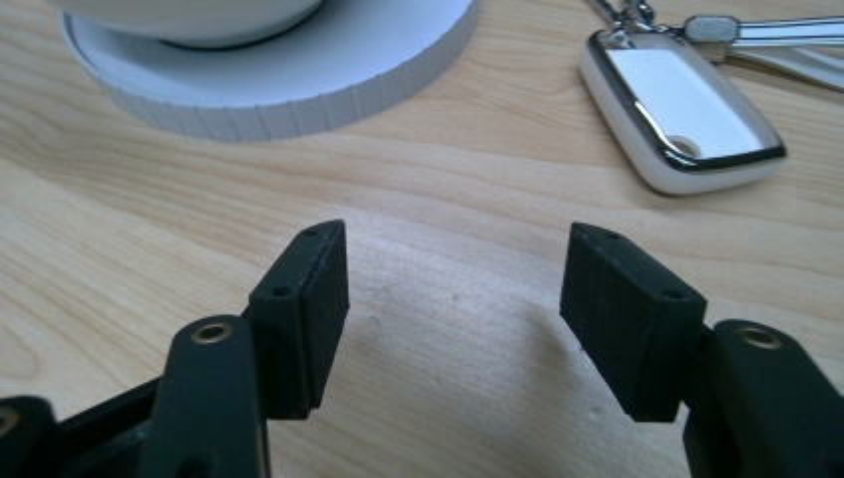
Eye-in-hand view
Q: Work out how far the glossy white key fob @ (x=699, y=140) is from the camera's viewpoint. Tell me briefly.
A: The glossy white key fob @ (x=699, y=140) sits 4.9 inches from the camera.
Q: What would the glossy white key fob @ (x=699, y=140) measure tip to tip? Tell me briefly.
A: The span of the glossy white key fob @ (x=699, y=140) along its longest direction is 2.7 inches.
